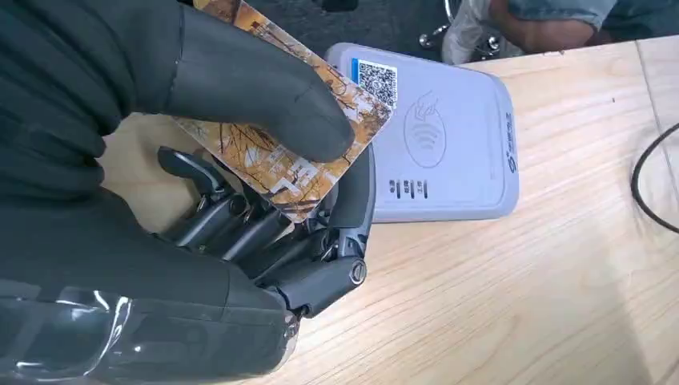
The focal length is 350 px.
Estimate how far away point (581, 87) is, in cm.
27.9
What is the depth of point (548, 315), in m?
0.247
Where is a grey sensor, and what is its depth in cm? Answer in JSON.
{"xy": [448, 136], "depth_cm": 18.0}
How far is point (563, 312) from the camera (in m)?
0.254
